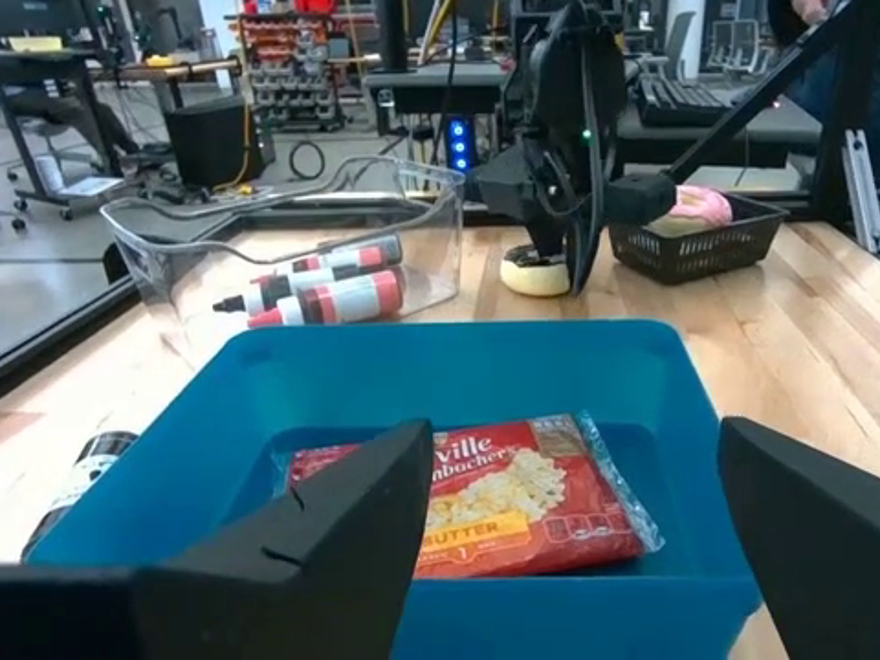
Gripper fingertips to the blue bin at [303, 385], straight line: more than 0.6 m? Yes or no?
No
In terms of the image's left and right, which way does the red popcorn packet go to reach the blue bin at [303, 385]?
Left
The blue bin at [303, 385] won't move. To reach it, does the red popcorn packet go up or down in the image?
Up
